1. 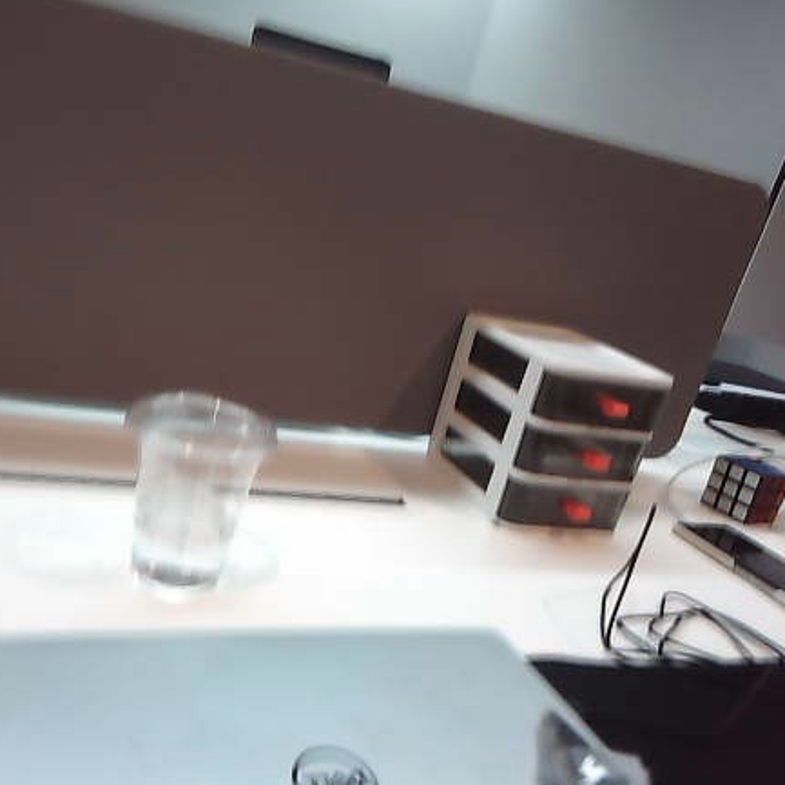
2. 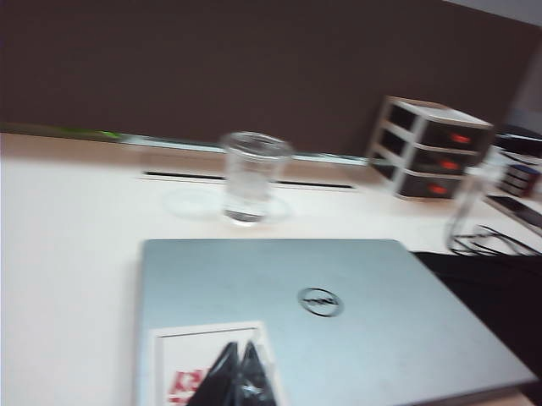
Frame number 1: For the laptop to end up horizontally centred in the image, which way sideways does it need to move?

Right.

